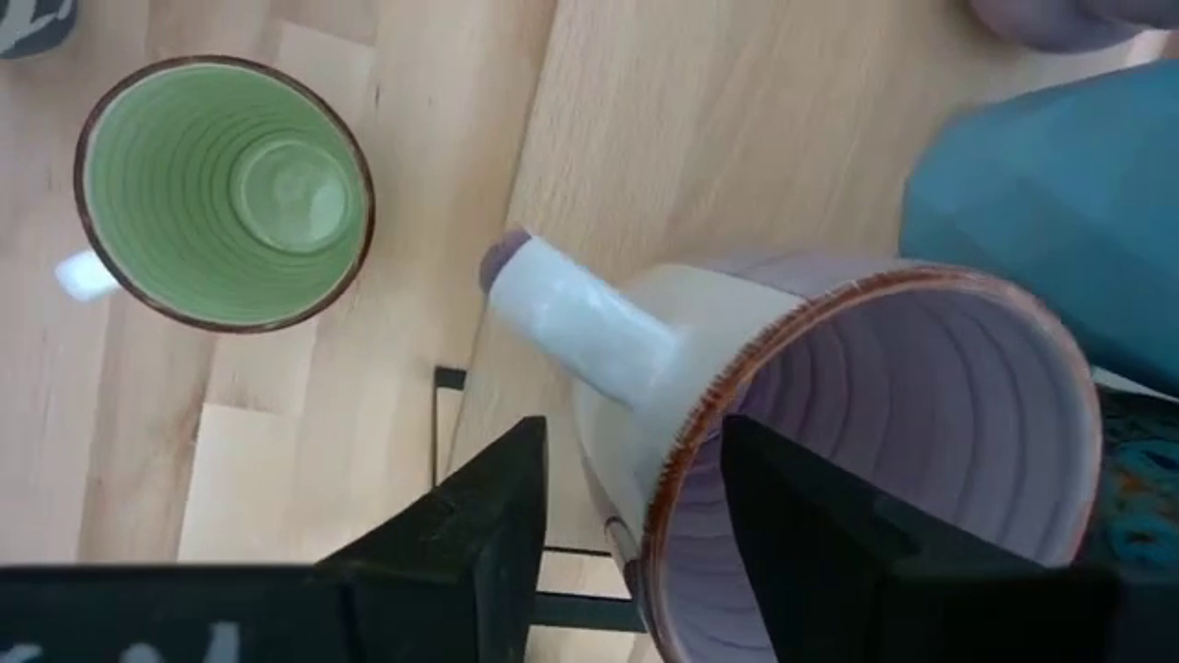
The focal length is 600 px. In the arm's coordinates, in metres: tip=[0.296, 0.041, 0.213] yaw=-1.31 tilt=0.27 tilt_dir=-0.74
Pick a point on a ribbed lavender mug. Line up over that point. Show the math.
Ribbed lavender mug: pixel (907, 365)
Spot straight below the gripper: (508, 285)
Error right in the picture ~ 0.058 m
Error up in the picture ~ 0.009 m (as if seen from straight overhead; perspective puts the point's pixel below the landing spot)
Picture right, in the arm's axes = (cos(yaw), sin(yaw)) = (cos(-1.31), sin(-1.31)) = (0.258, -0.966)
Picture up, in the arm's axes = (-sin(yaw), cos(yaw)) = (0.966, 0.258)
Move = error right * picture right + error up * picture up = 0.058 * (0.258, -0.966) + 0.009 * (0.966, 0.258) = (0.024, -0.054) m
Target = tip + move = (0.296, 0.041) + (0.024, -0.054) = (0.320, -0.013) m
Length of the move = sqrt(0.024**2 + (-0.054)**2) = 0.059 m
Lined up before moving (within 0.02 m)? 0.059 >= 0.02, so no
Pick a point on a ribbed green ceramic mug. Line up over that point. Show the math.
Ribbed green ceramic mug: pixel (223, 181)
Spot straight below the gripper: (508, 285)
Error right in the picture ~ -0.127 m
Error up in the picture ~ 0.052 m
Picture right, in the arm's axes = (cos(yaw), sin(yaw)) = (cos(-1.31), sin(-1.31)) = (0.258, -0.966)
Picture up, in the arm's axes = (-sin(yaw), cos(yaw)) = (0.966, 0.258)
Move = error right * picture right + error up * picture up = -0.127 * (0.258, -0.966) + 0.052 * (0.966, 0.258) = (0.017, 0.136) m
Target = tip + move = (0.296, 0.041) + (0.017, 0.136) = (0.313, 0.177) m
Length of the move = sqrt(0.017**2 + 0.136**2) = 0.137 m
Lined up before moving (within 0.02 m)? 0.137 >= 0.02, so no
